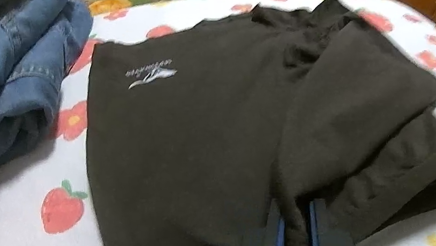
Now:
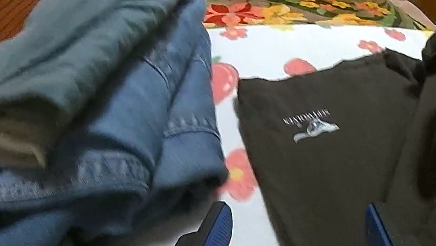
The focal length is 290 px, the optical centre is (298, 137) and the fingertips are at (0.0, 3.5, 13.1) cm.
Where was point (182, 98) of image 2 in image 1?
[29, 54]
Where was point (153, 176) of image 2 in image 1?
out of view
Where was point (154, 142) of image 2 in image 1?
out of view
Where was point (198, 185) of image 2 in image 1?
[26, 118]
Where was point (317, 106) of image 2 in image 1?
[162, 58]
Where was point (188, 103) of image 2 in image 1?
[32, 57]
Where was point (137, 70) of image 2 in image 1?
out of view
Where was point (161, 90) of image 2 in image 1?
[3, 43]
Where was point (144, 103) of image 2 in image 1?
out of view
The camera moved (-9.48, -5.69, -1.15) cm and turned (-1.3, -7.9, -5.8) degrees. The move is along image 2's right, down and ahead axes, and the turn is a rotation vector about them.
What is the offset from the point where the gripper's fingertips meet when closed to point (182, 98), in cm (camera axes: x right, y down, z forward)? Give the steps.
Same point in image 1: (29, 54)
Lens distortion: too large to triangulate
Depth ≈ 16.6 cm
Right of the camera ≈ -7.1 cm
Down from the camera ≈ -2.4 cm
Offset = (right, down, depth) - fingertips = (-7.1, -2.4, 16.6) - (0.0, 3.5, 13.1) = (-7.1, -5.9, 3.5) cm
Between the fingers? no
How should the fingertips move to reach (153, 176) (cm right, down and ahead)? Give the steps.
Same point in image 1: out of view, so can't triangulate
Depth ≈ 12.9 cm
Right of the camera ≈ -7.1 cm
Down from the camera ≈ 1.9 cm
Offset = (right, down, depth) - fingertips = (-7.1, 1.9, 12.9) - (0.0, 3.5, 13.1) = (-7.1, -1.6, -0.2) cm
Between the fingers? no
